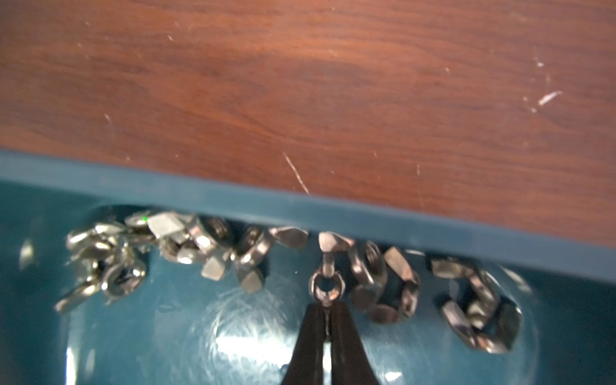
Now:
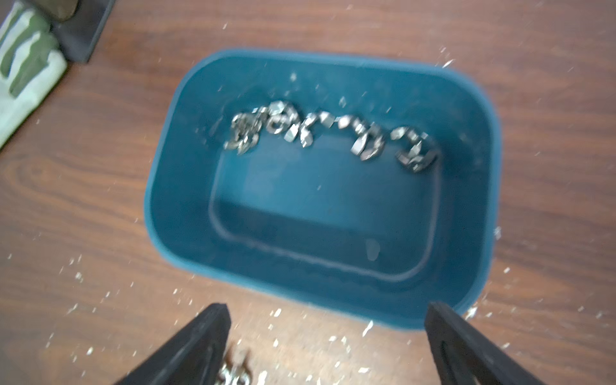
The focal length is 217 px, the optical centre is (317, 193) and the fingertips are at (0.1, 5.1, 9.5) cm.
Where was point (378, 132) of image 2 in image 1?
[405, 273]
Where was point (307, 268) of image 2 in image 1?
out of view
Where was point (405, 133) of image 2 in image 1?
[461, 271]
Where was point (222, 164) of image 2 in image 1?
[79, 327]
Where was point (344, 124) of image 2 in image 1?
[328, 245]
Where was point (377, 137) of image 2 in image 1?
[406, 287]
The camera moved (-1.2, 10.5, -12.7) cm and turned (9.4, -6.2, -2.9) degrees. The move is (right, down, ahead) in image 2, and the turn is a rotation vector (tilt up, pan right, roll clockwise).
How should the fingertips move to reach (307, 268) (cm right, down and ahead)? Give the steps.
In image 1: out of view, so can't triangulate
Estimated depth ≈ 20.0 cm
Right of the camera ≈ -0.9 cm
Down from the camera ≈ 6.5 cm
From the fingertips = (right, down, depth) - fingertips = (-0.9, 6.5, 20.0) - (0.1, 5.1, 9.5) = (-1.0, 1.4, 10.5) cm
If I closed now, would that point be between the fingertips? no
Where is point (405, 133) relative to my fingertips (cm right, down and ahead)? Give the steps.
In image 1: (461, 271)
Lens distortion: small
With the camera's turn undone = (461, 271) rotated by (-9.4, 6.2, 2.9) degrees = (506, 333)
Shift in y = 333 - 133 = 200 px
Pixels from centre = 333 - 193 = 140 px
Depth = (focal length * move down - pixels from centre * move ahead) / shift = (217 * 10.5 - 140 * (-12.7)) / 200 = (2278.5 - (-1778)) / 200 = 4056.5 / 200 = 20.3 cm
Right of the camera ≈ 8.3 cm
Down from the camera ≈ -5.3 cm
From the fingertips = (right, down, depth) - fingertips = (8.3, -5.3, 20.3) - (0.1, 5.1, 9.5) = (8.2, -10.4, 10.8) cm
If I closed now, would that point be between the fingertips? no
